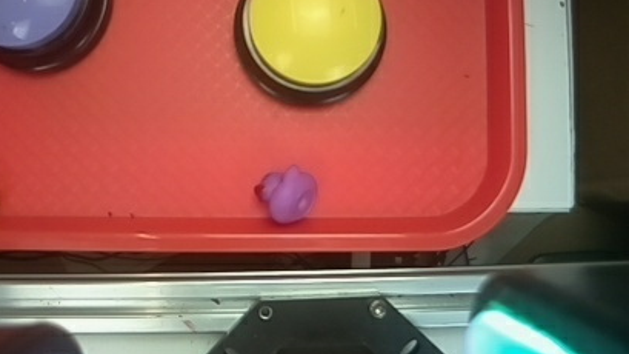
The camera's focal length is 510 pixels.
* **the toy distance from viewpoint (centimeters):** 27
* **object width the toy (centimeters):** 3
